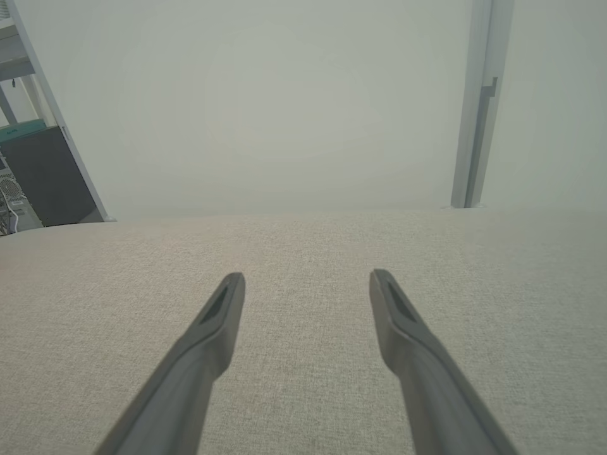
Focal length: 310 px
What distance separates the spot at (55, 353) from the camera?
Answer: 25.6 cm
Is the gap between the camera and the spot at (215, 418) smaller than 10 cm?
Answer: nope
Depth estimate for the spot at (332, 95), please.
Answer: 68.5 cm
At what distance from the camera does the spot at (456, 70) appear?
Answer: 62.6 cm
